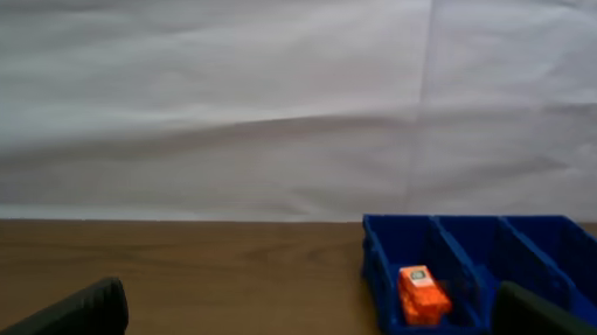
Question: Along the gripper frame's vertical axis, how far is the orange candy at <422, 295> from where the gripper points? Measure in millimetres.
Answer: down 246

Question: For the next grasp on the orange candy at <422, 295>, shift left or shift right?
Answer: right

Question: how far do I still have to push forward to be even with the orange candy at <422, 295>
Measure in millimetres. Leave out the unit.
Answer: 249

